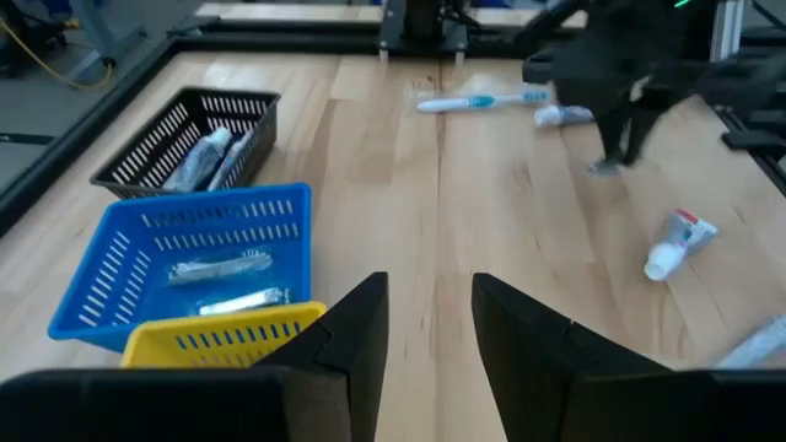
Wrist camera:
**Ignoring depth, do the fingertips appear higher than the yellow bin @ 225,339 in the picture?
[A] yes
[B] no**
A

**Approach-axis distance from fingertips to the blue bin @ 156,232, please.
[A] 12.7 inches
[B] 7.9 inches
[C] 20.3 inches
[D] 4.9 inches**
B

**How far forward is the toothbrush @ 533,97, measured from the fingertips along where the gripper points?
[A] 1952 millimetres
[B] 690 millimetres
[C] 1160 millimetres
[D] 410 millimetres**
D

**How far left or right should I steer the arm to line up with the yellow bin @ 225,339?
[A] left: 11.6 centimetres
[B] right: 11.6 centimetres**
A

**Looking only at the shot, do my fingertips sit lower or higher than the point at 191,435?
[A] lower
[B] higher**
B

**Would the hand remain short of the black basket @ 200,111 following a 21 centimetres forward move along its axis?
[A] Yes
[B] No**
A

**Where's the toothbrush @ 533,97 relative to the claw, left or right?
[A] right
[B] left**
A

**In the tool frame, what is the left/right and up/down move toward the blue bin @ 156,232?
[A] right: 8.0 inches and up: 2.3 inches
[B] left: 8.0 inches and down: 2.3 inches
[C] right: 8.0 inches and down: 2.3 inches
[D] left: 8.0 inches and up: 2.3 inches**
B

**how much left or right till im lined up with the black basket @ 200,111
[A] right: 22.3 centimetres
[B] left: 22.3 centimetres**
B

